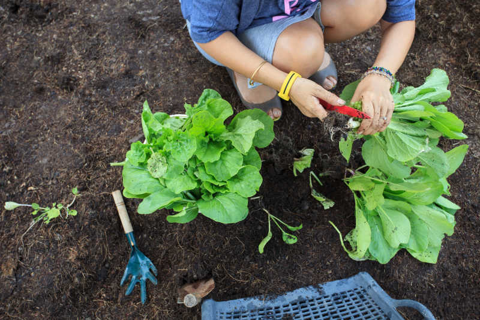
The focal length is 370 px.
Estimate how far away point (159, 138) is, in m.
0.822
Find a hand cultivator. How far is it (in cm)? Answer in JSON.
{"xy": [137, 256], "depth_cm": 102.1}
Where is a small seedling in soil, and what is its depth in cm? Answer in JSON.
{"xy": [45, 210], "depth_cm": 105.5}
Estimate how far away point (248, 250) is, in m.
1.038
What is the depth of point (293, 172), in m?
1.084
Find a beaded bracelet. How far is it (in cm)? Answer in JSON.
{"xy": [380, 72], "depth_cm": 85.8}
